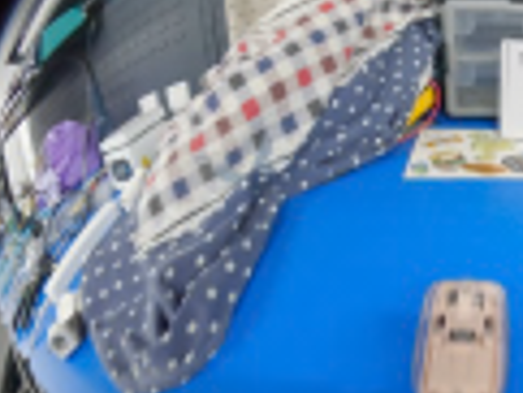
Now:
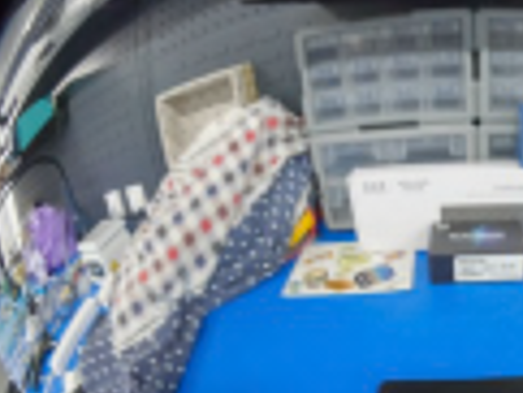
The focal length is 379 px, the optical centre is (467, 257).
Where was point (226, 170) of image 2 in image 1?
[337, 18]
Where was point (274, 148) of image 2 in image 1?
[388, 15]
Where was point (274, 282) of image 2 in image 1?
[387, 163]
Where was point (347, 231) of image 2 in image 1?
[475, 118]
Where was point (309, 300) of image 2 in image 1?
[442, 182]
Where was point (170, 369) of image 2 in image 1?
[231, 270]
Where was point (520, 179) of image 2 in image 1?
out of view
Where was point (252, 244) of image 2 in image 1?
[365, 110]
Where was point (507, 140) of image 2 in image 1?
out of view
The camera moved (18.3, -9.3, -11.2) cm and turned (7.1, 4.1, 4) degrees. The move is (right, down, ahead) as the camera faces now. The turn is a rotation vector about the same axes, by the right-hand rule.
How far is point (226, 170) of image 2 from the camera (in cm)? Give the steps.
Same point in image 1: (337, 18)
Lens distortion: too large to triangulate
Estimated depth: about 51.1 cm
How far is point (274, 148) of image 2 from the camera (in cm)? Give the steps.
Same point in image 1: (388, 15)
Lens distortion: too large to triangulate
Estimated depth: about 62.5 cm
